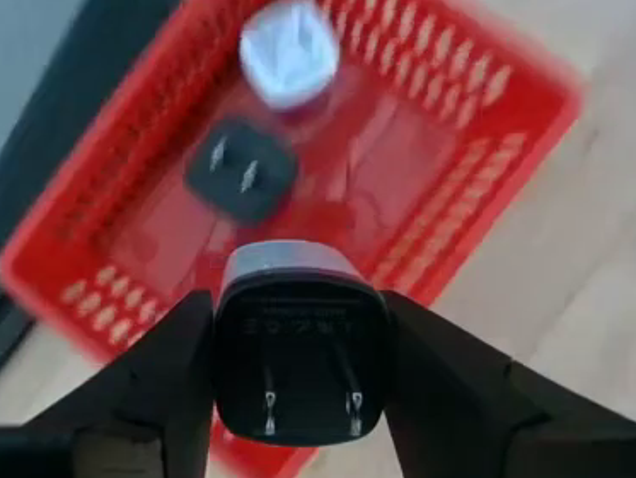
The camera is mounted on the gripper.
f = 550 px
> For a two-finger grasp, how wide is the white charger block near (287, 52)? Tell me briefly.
3.2 centimeters
